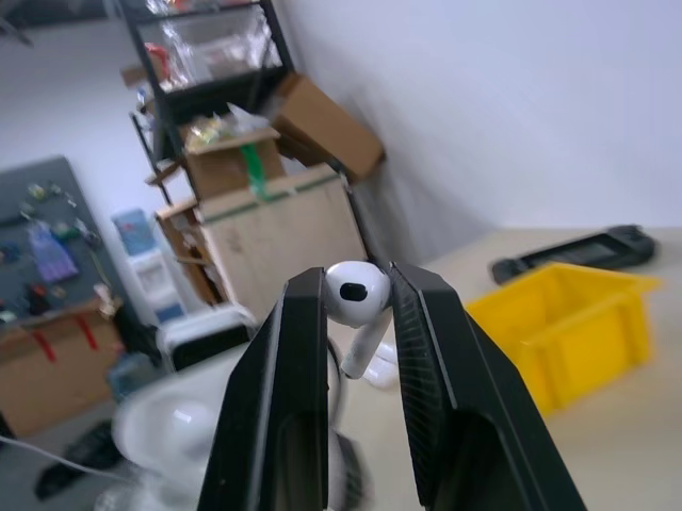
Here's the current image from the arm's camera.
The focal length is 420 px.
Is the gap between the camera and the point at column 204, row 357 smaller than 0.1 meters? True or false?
False
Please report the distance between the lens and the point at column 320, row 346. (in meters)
0.067 meters from the camera.
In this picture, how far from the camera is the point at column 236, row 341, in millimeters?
Estimated at 212 millimeters.
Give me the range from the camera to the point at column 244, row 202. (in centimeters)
113.1 centimeters from the camera.
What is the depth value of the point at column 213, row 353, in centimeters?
About 20.7 centimeters.
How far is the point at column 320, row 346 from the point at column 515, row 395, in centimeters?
About 3.0 centimeters.
